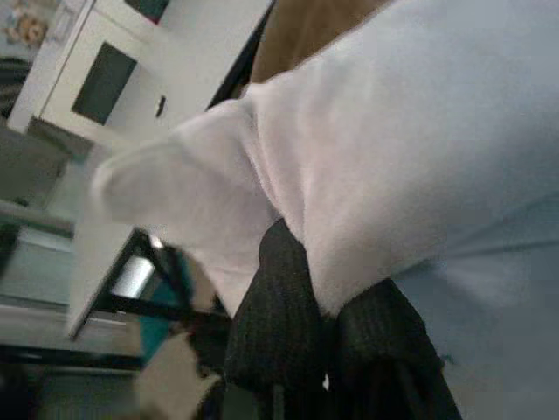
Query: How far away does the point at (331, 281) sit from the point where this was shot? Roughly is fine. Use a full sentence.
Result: The depth of the point at (331, 281) is 64 millimetres.
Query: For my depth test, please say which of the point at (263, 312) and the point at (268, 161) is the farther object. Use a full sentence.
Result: Comparing the point at (268, 161) and the point at (263, 312), the more distant object is the point at (268, 161).
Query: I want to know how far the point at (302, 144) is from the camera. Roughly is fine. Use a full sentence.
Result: The point at (302, 144) appears at a camera distance of 84 millimetres.
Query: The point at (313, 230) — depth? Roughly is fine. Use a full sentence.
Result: The point at (313, 230) appears at a camera distance of 67 millimetres.
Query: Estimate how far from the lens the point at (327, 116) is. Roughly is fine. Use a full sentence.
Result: The point at (327, 116) has a depth from the camera of 84 millimetres.
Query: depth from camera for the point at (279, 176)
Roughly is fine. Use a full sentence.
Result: Relative to the camera, the point at (279, 176) sits at a depth of 83 millimetres.
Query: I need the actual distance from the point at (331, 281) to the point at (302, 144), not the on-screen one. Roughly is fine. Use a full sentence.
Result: distance from the point at (331, 281) to the point at (302, 144) is roughly 35 millimetres
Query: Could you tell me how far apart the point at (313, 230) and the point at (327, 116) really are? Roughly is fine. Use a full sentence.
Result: distance from the point at (313, 230) to the point at (327, 116) is roughly 32 millimetres
